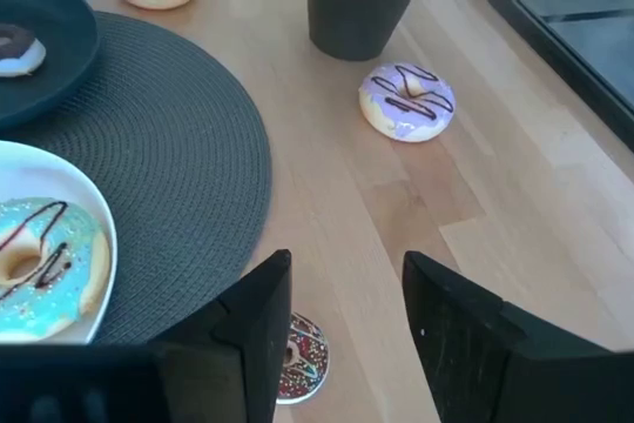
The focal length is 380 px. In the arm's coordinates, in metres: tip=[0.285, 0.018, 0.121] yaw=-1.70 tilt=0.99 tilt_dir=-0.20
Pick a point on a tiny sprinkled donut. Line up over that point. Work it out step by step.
Tiny sprinkled donut: pixel (299, 353)
Going straight down, the gripper lands at: (311, 374)
Error right in the image ≈ -0.007 m
Error up in the image ≈ 0.011 m
Image right, in the arm's axes = (cos(yaw), sin(yaw)) = (cos(-1.70), sin(-1.70)) = (-0.129, -0.992)
Image up, in the arm's axes = (-sin(yaw), cos(yaw)) = (0.992, -0.129)
Move = error right × image right + error up × image up = -0.007 × (-0.129, -0.992) + 0.011 × (0.992, -0.129) = (0.012, 0.006) m
Target = tip + move = (0.285, 0.018) + (0.012, 0.006) = (0.297, 0.024) m
Distance to move = √(0.012² + 0.006²) = 0.013 m
Lined up to begin with (within 0.02 m)? 0.013 < 0.02, so yes
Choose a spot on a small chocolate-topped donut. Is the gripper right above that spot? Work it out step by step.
Small chocolate-topped donut: pixel (5, 47)
Going straight down, the gripper lands at: (311, 374)
Error right in the image ≈ -0.243 m
Error up in the image ≈ 0.225 m
Image right, in the arm's axes = (cos(yaw), sin(yaw)) = (cos(-1.70), sin(-1.70)) = (-0.129, -0.992)
Image up, in the arm's axes = (-sin(yaw), cos(yaw)) = (0.992, -0.129)
Move = error right × image right + error up × image up = -0.243 × (-0.129, -0.992) + 0.225 × (0.992, -0.129) = (0.255, 0.212) m
Target = tip + move = (0.285, 0.018) + (0.255, 0.212) = (0.540, 0.230) m
Distance to move = √(0.255² + 0.212²) = 0.332 m
Lined up (within 0.02 m)? 0.332 ≥ 0.02, so no
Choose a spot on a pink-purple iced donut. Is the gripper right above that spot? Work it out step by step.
Pink-purple iced donut: pixel (409, 100)
Going straight down, the gripper lands at: (311, 374)
Error right in the image ≈ 0.078 m
Error up in the image ≈ 0.213 m
Image right, in the arm's axes = (cos(yaw), sin(yaw)) = (cos(-1.70), sin(-1.70)) = (-0.129, -0.992)
Image up, in the arm's axes = (-sin(yaw), cos(yaw)) = (0.992, -0.129)
Move = error right × image right + error up × image up = 0.078 × (-0.129, -0.992) + 0.213 × (0.992, -0.129) = (0.201, -0.105) m
Target = tip + move = (0.285, 0.018) + (0.201, -0.105) = (0.486, -0.087) m
Distance to move = √(0.201² + (-0.105)²) = 0.227 m
Lined up (within 0.02 m)? 0.227 ≥ 0.02, so no
